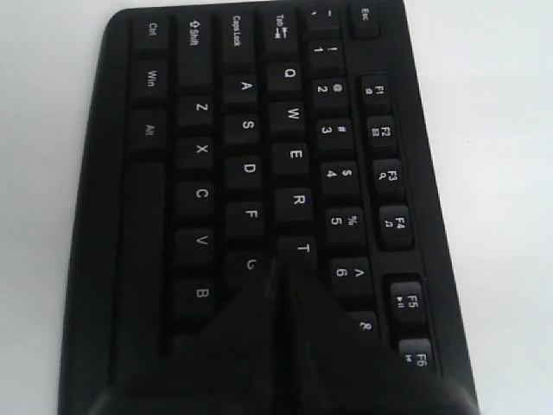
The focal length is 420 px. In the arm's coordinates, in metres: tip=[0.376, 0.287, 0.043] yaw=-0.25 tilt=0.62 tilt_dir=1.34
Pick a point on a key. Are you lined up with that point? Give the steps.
Key: at (194, 47)
Going straight down, the gripper lands at: (279, 308)
Gap right in the picture ~ -0.038 m
Gap up in the picture ~ 0.108 m
Picture right, in the arm's axes = (cos(yaw), sin(yaw)) = (cos(-0.25), sin(-0.25)) = (0.969, -0.247)
Picture up, in the arm's axes = (-sin(yaw), cos(yaw)) = (0.247, 0.969)
Move = gap right * picture right + gap up * picture up = -0.038 * (0.969, -0.247) + 0.108 * (0.247, 0.969) = (-0.010, 0.114) m
New position = tip + move = (0.376, 0.287) + (-0.010, 0.114) = (0.366, 0.401) m
Distance to move = sqrt((-0.010)**2 + 0.114**2) = 0.114 m
Lined up (within 0.02 m)? 0.114 >= 0.02, so no
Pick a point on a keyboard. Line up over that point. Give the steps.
Keyboard: at (256, 130)
Going straight down, the gripper lands at: (279, 308)
Gap right in the picture ~ -0.010 m
Gap up in the picture ~ 0.069 m
Picture right, in the arm's axes = (cos(yaw), sin(yaw)) = (cos(-0.25), sin(-0.25)) = (0.969, -0.247)
Picture up, in the arm's axes = (-sin(yaw), cos(yaw)) = (0.247, 0.969)
Move = gap right * picture right + gap up * picture up = -0.010 * (0.969, -0.247) + 0.069 * (0.247, 0.969) = (0.007, 0.069) m
New position = tip + move = (0.376, 0.287) + (0.007, 0.069) = (0.383, 0.356) m
Distance to move = sqrt(0.007**2 + 0.069**2) = 0.069 m
Lined up already (within 0.02 m)? 0.069 >= 0.02, so no
